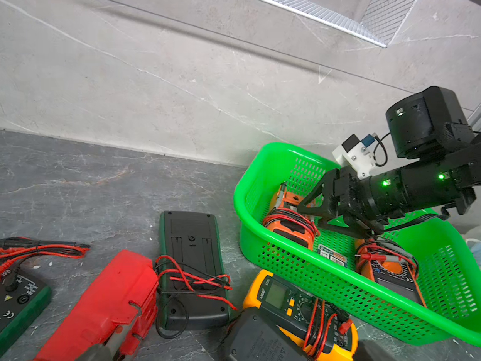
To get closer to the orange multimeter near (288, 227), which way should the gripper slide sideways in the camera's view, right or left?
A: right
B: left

A

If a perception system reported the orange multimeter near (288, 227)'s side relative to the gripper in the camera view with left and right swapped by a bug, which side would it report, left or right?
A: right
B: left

B

